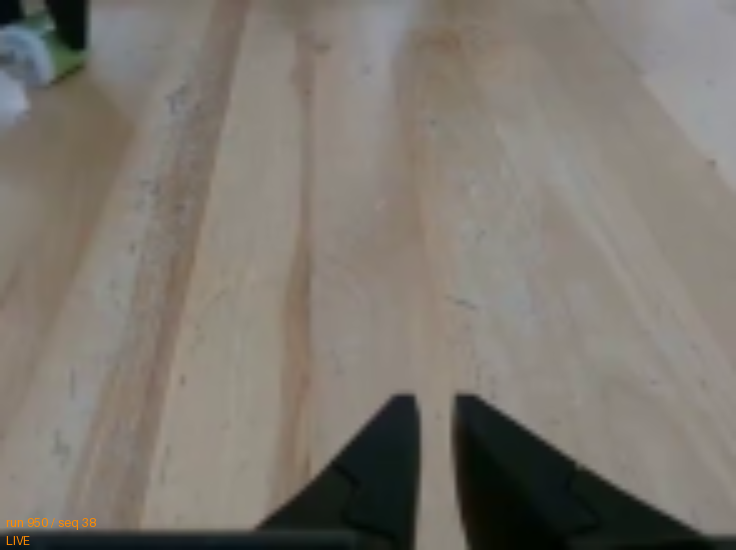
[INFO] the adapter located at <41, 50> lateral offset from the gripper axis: Left: 202 mm
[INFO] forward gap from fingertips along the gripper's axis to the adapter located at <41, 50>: 259 mm
